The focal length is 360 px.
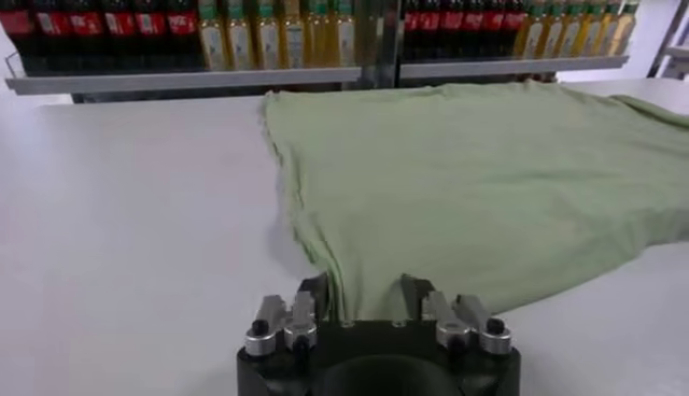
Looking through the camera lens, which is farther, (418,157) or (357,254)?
(418,157)

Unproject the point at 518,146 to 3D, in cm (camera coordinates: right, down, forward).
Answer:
(21.0, -6.9, 42.7)

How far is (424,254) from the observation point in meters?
0.275

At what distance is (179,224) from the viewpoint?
0.298m

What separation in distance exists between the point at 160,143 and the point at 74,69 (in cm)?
70.1

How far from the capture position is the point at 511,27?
110.0cm

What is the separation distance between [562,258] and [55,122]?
59.5 centimetres

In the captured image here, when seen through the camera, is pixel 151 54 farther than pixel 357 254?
Yes

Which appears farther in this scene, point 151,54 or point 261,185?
point 151,54

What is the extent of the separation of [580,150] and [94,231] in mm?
513

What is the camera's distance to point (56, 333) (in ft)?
0.688

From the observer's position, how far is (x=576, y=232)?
0.289m

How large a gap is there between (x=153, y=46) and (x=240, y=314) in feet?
3.028

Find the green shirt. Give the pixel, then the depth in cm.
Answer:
(474, 183), 35.2 cm

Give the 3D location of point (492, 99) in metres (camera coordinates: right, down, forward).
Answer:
(0.237, -0.167, 0.566)

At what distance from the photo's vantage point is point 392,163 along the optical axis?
15.09 inches

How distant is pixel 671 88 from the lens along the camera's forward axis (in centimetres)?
70.4

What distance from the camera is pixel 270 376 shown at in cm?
14.7
